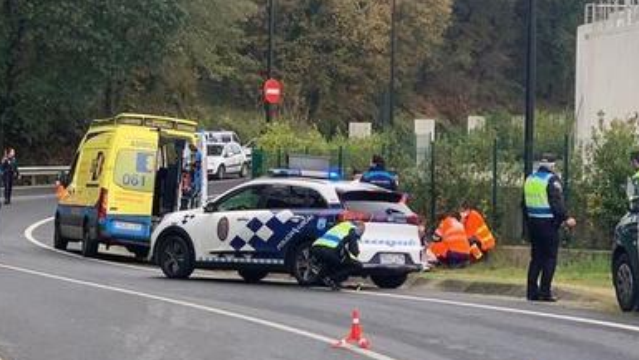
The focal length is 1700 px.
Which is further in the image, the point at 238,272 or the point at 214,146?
the point at 214,146

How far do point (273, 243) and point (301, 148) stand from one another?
18.6 metres

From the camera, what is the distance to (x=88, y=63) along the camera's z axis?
58.3 m

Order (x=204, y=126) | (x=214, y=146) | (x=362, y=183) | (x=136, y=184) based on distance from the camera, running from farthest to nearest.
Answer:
(x=204, y=126) → (x=214, y=146) → (x=136, y=184) → (x=362, y=183)

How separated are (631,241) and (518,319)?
2.06 m

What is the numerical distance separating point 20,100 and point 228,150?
25.2 feet

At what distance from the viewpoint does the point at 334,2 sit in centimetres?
7702

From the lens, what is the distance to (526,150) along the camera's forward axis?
28.6 meters

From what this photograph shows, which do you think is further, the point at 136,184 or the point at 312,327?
the point at 136,184

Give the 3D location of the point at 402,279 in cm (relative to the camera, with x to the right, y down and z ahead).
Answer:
(123, 148, 2533)

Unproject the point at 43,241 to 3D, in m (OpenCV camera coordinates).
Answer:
(-5.83, 1.30, 35.64)

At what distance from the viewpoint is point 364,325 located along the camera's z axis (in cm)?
1835

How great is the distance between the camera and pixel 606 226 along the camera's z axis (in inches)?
1105

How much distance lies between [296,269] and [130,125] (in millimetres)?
6824

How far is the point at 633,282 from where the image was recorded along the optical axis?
20577 mm

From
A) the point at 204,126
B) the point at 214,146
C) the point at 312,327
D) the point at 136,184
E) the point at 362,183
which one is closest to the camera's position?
the point at 312,327

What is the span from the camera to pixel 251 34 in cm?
7844

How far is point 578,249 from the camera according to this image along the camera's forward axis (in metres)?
28.2

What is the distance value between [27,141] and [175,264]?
37861mm

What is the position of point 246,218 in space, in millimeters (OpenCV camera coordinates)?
(-1099, 574, 25505)

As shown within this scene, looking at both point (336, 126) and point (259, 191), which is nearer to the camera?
point (259, 191)

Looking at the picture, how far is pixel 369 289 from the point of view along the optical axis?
81.9 ft

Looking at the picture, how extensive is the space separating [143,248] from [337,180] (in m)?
6.61
